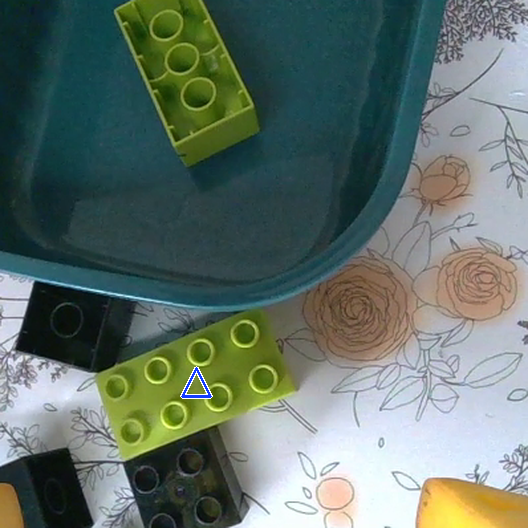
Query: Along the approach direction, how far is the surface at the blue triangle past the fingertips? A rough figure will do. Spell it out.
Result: three inches
